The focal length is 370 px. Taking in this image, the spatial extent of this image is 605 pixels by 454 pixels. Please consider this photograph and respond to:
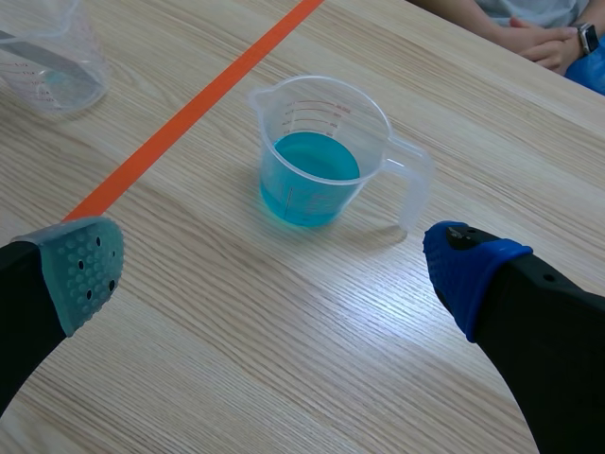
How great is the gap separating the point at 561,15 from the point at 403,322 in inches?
28.98

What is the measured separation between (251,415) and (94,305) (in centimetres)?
17.9

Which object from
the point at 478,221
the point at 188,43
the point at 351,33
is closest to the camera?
the point at 478,221

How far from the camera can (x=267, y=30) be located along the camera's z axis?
413mm

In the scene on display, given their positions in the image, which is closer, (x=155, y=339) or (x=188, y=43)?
(x=155, y=339)

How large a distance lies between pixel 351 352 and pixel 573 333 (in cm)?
21.8

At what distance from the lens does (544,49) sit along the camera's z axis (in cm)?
62.5

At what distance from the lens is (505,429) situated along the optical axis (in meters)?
0.261

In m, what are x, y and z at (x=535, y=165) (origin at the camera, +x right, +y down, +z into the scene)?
(0.235, -0.061, 0.379)

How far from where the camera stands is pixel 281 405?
248 millimetres

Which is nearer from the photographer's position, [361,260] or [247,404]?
[247,404]

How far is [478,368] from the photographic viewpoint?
0.278 meters

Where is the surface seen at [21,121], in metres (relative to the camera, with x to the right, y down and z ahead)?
(-0.248, -0.090, 0.315)

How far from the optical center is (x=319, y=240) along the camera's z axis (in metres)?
0.306

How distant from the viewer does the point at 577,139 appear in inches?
15.99

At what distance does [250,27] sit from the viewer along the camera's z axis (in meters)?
0.410

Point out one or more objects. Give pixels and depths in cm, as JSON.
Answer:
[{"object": "blue cup", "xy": [317, 156], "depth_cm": 31.4}]

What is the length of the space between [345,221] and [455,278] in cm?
21.9
